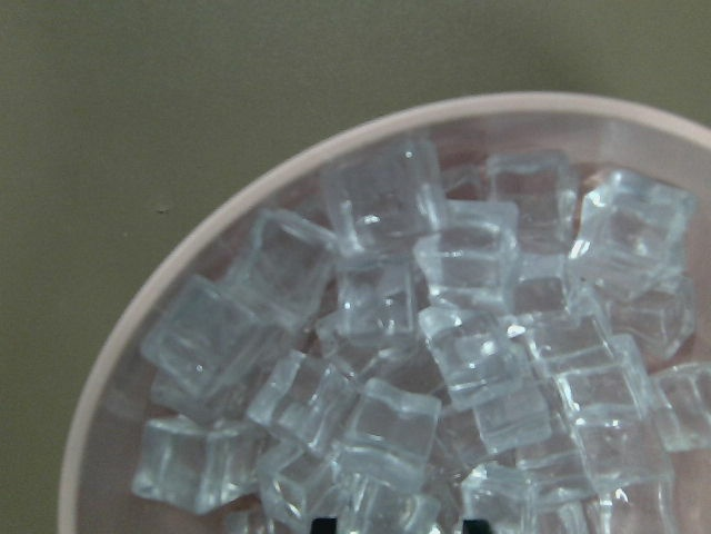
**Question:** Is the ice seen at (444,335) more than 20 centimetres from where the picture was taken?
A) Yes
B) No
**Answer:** B

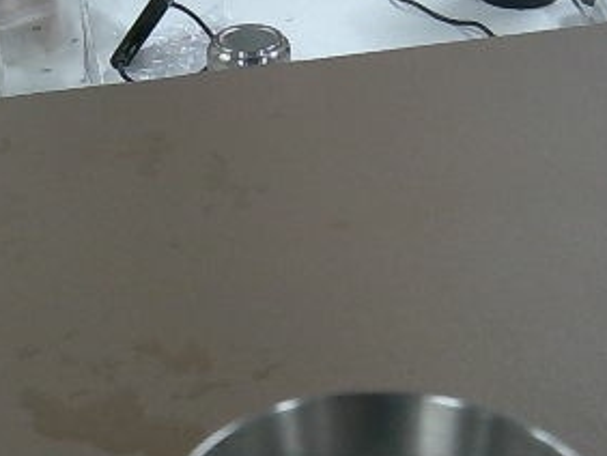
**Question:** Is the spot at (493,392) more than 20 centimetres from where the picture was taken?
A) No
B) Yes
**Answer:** B

